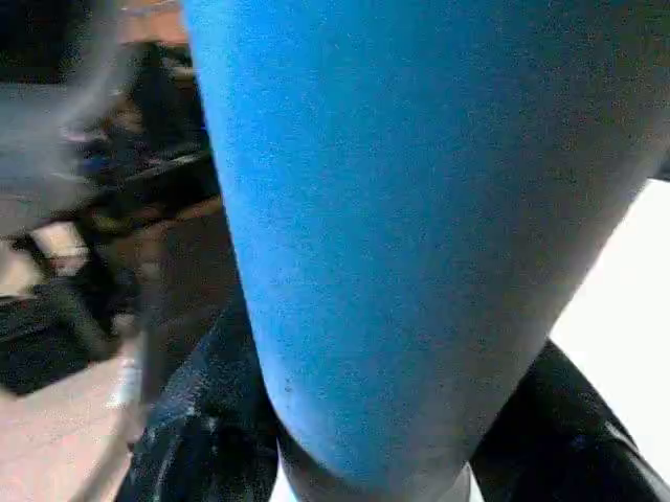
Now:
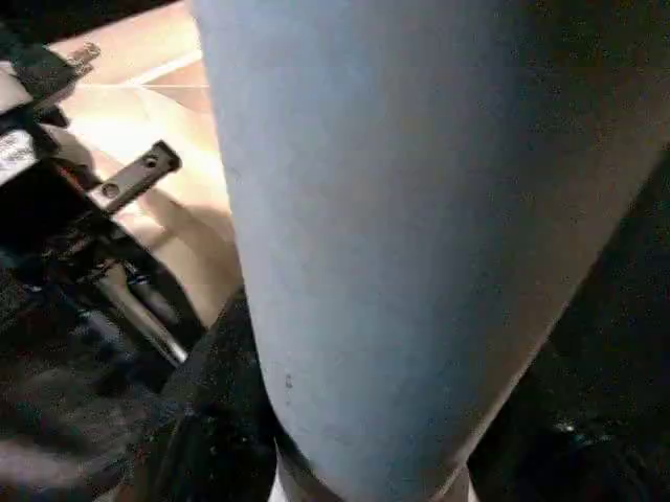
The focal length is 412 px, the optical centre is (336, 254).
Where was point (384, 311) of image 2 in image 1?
moved
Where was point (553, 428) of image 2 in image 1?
on the gripper
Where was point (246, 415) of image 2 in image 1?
on the gripper
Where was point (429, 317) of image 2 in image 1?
moved
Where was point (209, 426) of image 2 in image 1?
on the gripper
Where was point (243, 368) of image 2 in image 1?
on the gripper
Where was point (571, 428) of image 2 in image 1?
on the gripper
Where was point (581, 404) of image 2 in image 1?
on the gripper
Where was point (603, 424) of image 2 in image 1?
on the gripper
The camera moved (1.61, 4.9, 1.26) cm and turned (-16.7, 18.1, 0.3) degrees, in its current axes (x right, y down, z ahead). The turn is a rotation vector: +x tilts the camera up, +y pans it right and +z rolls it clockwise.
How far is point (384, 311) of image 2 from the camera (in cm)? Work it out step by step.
Match in image 1: it moved, so can't triangulate
Estimated depth ≈ 5.1 cm
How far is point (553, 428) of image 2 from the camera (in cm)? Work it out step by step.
Match in image 1: it moves with the camera, so can't triangulate
Estimated depth ≈ 6.8 cm
